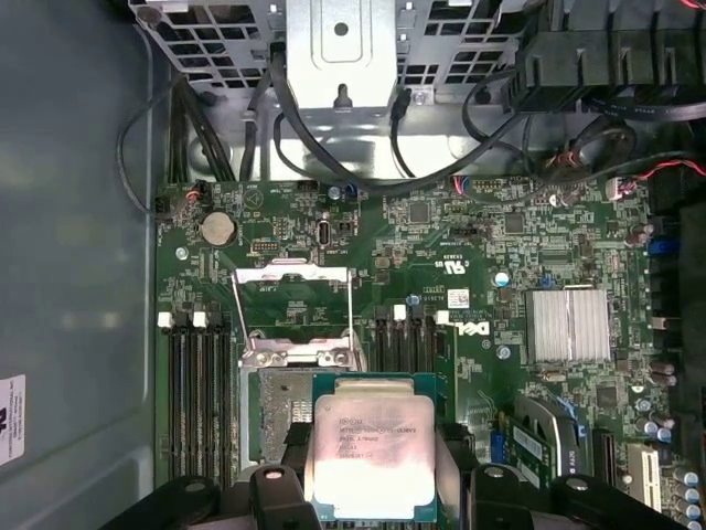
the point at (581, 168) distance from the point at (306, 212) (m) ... 0.170
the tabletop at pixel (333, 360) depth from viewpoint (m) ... No tabletop in this image.
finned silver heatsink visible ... Yes.
